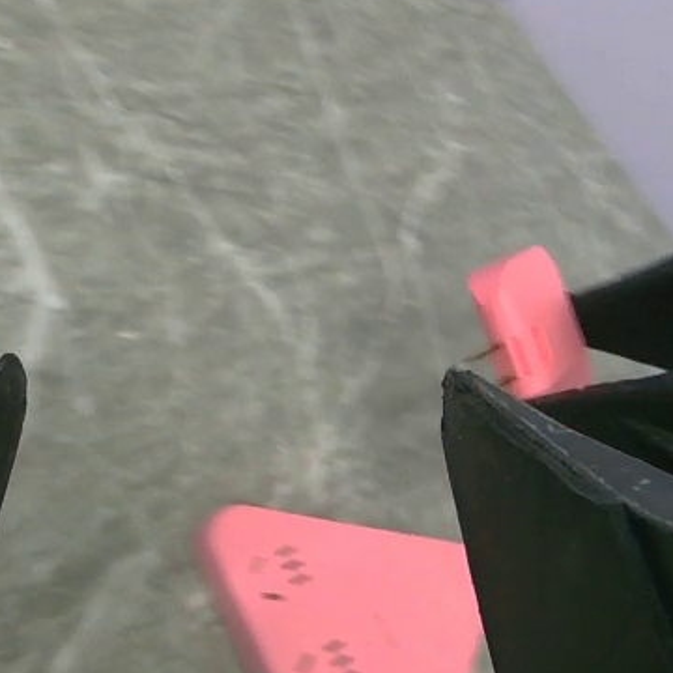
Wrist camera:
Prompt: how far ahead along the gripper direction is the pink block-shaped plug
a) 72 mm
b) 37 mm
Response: a

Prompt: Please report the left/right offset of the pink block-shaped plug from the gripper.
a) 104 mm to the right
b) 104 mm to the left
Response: a

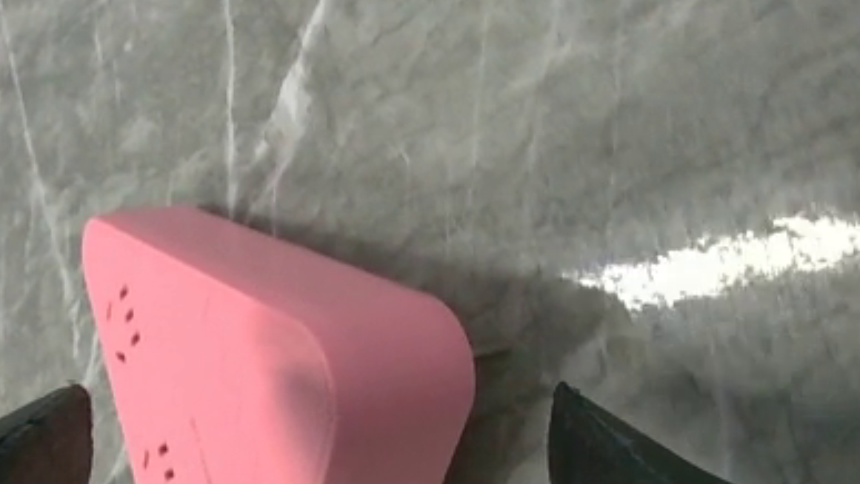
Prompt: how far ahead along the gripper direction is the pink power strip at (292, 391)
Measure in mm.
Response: 6 mm

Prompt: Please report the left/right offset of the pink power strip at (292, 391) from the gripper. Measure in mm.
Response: 4 mm to the left

